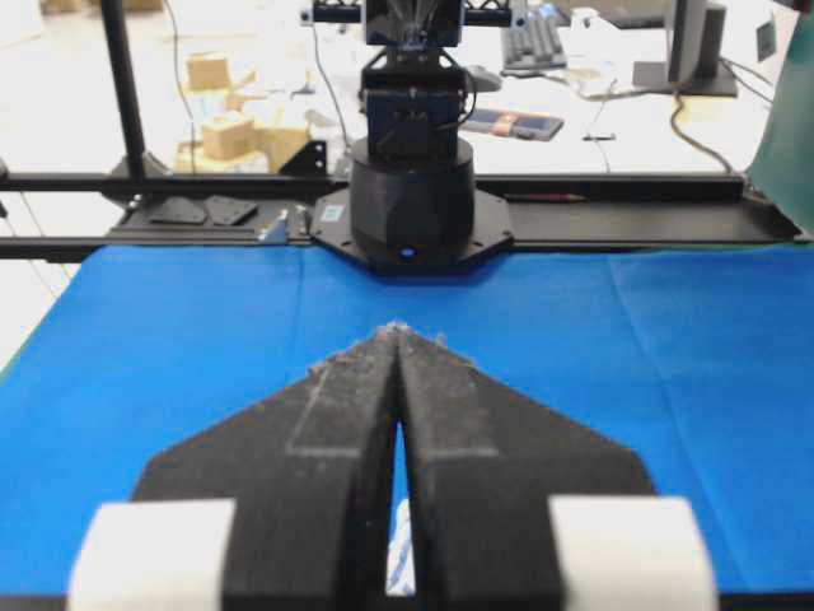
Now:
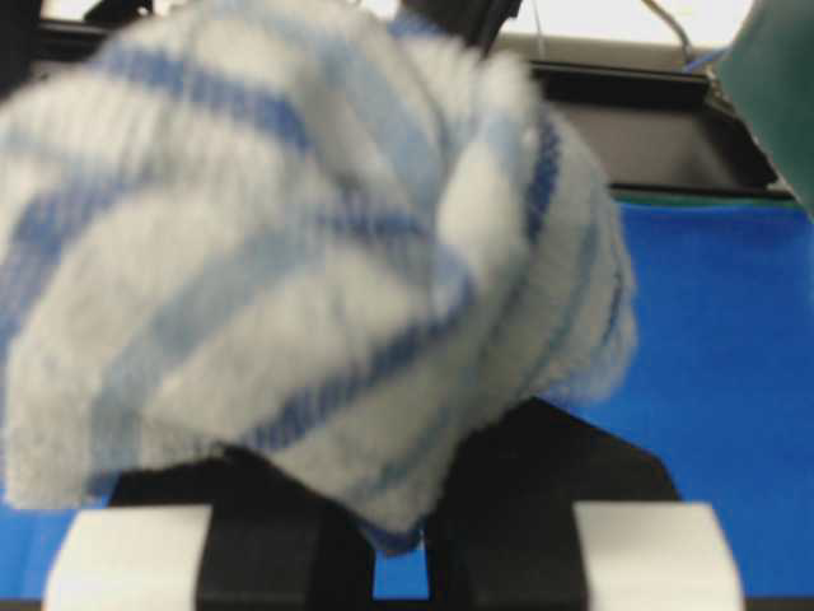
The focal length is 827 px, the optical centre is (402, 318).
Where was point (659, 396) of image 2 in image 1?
[714, 360]
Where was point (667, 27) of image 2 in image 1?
[712, 159]
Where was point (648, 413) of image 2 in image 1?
[706, 369]
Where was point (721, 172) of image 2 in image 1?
[758, 237]
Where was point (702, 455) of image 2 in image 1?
[749, 391]
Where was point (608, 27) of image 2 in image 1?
[664, 160]
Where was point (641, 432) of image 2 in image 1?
[701, 379]
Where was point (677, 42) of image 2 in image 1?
[721, 167]
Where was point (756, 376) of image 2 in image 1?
[790, 348]
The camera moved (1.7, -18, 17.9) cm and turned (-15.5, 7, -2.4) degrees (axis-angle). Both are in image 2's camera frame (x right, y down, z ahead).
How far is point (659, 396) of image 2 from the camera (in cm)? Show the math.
In image 1: (714, 360)
Lens distortion: small
Without the rotation = (714, 360) rotated by (15.5, -7, 2.4) degrees = (611, 147)
Disparity in y = 147 - 396 = -249 px
Pixels from centre = 147 - 318 = -171 px
Depth = (focal length · move down - pixels from centre · move ahead) / disparity = (827 · (-18) - (-171) · 17.9) / (-249) = (-14886 - (-3060.9)) / (-249) = -11825.1 / (-249) = 47.5 cm
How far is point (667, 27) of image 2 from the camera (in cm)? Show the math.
In image 1: (712, 159)
Lens distortion: small
Without the rotation = (712, 159) rotated by (15.5, -7, 2.4) degrees = (635, -68)
Disparity in y = -68 - 27 = -95 px
Pixels from centre = -68 - 318 = -386 px
Depth = (focal length · move down - pixels from centre · move ahead) / disparity = (827 · (-18) - (-386) · 17.9) / (-95) = (-14886 - (-6909.4)) / (-95) = -7976.6 / (-95) = 84.0 cm
